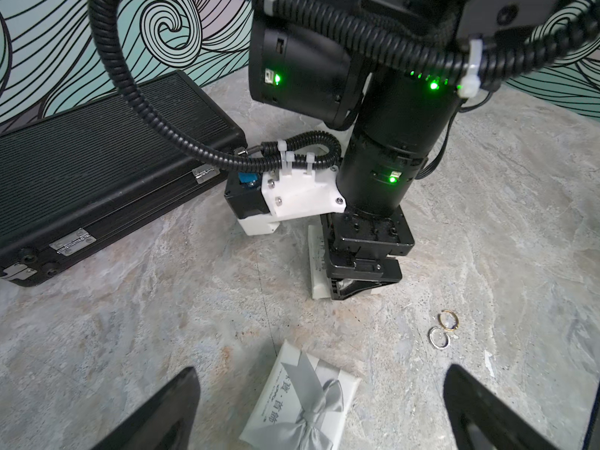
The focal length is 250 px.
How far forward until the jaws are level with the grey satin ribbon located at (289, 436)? 41 millimeters
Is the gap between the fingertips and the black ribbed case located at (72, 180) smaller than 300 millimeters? no
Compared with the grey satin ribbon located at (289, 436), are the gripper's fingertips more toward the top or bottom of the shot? top
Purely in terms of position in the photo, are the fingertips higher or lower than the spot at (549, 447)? higher
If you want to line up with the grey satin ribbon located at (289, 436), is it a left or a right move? left
